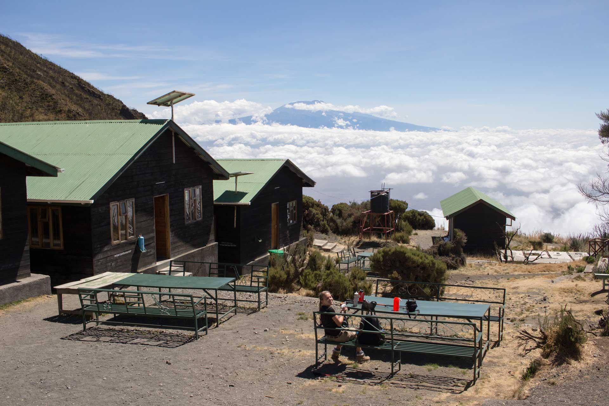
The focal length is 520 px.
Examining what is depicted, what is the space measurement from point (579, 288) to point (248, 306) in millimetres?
9590

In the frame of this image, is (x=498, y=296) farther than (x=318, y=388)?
Yes

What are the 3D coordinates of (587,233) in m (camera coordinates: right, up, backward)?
(18.35, -1.98, -33.84)

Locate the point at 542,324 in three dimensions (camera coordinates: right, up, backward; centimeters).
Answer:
(383, -196, -840)

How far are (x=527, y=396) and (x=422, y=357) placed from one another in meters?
1.92

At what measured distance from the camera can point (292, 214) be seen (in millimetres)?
24266

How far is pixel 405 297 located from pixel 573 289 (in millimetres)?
5573

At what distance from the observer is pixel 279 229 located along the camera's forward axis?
22.9 m

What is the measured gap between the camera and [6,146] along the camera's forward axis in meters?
10.8

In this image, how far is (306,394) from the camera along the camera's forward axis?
651cm

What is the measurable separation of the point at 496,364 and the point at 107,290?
6611 mm

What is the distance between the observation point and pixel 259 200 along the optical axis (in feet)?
68.3

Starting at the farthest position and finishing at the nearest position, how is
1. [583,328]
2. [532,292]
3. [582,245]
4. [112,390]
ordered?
1. [582,245]
2. [532,292]
3. [583,328]
4. [112,390]

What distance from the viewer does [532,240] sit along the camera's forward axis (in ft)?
104

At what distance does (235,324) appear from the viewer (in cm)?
966

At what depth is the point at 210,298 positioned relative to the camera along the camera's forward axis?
1140 centimetres

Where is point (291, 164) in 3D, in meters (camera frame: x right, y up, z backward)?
(-0.59, 1.68, -23.00)

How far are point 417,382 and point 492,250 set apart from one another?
21.1 meters

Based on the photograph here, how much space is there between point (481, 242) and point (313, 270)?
1461 centimetres

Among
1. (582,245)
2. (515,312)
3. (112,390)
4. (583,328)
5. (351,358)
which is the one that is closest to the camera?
(112,390)

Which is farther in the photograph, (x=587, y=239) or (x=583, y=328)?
(x=587, y=239)

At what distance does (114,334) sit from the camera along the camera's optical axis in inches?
353

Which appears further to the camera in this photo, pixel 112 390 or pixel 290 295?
pixel 290 295
